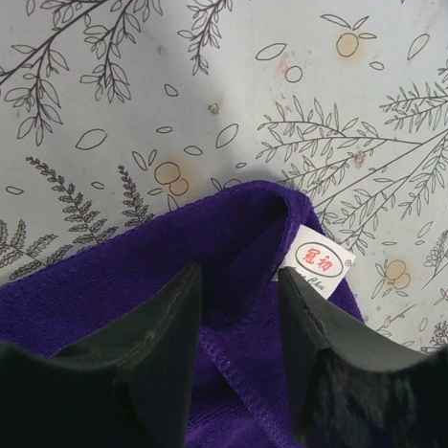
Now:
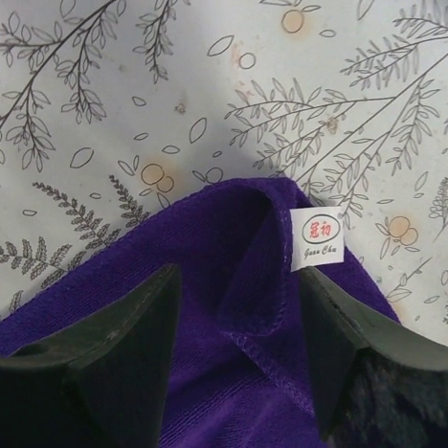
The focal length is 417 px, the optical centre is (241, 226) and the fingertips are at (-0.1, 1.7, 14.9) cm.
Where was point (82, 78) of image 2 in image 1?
[113, 49]
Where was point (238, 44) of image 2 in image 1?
[289, 54]
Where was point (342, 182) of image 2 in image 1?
[355, 217]
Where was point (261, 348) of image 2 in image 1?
[244, 376]
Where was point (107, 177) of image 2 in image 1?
[116, 167]
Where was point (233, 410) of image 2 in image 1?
[200, 437]
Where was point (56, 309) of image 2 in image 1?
[23, 306]
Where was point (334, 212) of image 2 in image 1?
[341, 245]
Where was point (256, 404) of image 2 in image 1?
[225, 433]
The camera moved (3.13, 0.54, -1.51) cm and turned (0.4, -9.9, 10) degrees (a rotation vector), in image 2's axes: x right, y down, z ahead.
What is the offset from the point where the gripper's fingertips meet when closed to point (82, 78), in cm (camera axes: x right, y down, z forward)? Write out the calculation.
Match in image 1: (113, 49)
Lens distortion: small
Without the rotation = (113, 49) rotated by (-0.4, 9.9, -10) degrees = (162, 77)
Disparity in x = 162 - 82 = 80 px
Pixels from centre = 162 - 241 = -79 px
Depth = (focal length * move right - pixels from centre * move ahead) / disparity = (417 * 3.13 - (-79) * (-1.51)) / 80 = (1305.21 - 119.29) / 80 = 1185.92 / 80 = 14.8 cm
Right of the camera = (x - centre x) * depth / focal length = (82 - 241) * 14.8 / 417 = -5.6 cm
Down from the camera = (y - centre y) * depth / focal length = (78 - 226) * 14.8 / 417 = -5.3 cm
From the fingertips = (right, down, depth) - fingertips = (-5.6, -5.3, 14.8) - (-0.1, 1.7, 14.9) = (-5.5, -7.0, -0.1) cm
Is that point where the fingertips would close? no
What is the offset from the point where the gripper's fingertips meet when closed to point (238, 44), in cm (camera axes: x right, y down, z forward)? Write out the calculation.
Match in image 1: (289, 54)
Lens distortion: small
Without the rotation = (289, 54) rotated by (-0.4, 9.9, -10) degrees = (332, 40)
Disparity in x = 332 - 238 = 94 px
Pixels from centre = 332 - 241 = 91 px
Depth = (focal length * move right - pixels from centre * move ahead) / disparity = (417 * 3.13 - 91 * (-1.51)) / 94 = (1305.21 - (-137.41)) / 94 = 1442.62 / 94 = 15.3 cm
Right of the camera = (x - centre x) * depth / focal length = (238 - 241) * 15.3 / 417 = -0.1 cm
Down from the camera = (y - centre y) * depth / focal length = (44 - 226) * 15.3 / 417 = -6.7 cm
From the fingertips = (right, down, depth) - fingertips = (-0.1, -6.7, 15.3) - (-0.1, 1.7, 14.9) = (0.0, -8.4, 0.4) cm
Is that point where the fingertips would close? no
